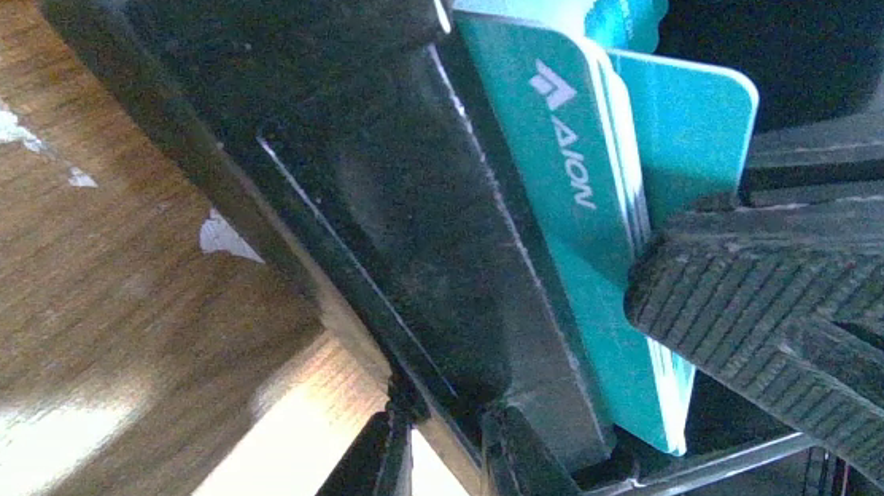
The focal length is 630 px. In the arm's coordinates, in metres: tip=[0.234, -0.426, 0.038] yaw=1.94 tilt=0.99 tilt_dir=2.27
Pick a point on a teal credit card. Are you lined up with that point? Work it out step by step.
Teal credit card: at (562, 102)
Where the gripper would land, going straight down: (442, 446)
Offset right in the picture ≈ -0.020 m, after correcting for the viewing angle (in raw pixels, the point is right of the landing spot)
Offset up in the picture ≈ 0.052 m
Picture right, in the arm's axes = (cos(yaw), sin(yaw)) = (cos(1.94), sin(1.94)) = (-0.361, 0.933)
Picture up, in the arm's axes = (-sin(yaw), cos(yaw)) = (-0.933, -0.361)
Move = offset right · picture right + offset up · picture up = -0.020 · (-0.361, 0.933) + 0.052 · (-0.933, -0.361) = (-0.041, -0.037) m
Goal = tip + move = (0.234, -0.426) + (-0.041, -0.037) = (0.193, -0.463) m
Distance to move = √((-0.041)² + (-0.037)²) = 0.055 m
Lined up (within 0.02 m)? 0.055 ≥ 0.02, so no
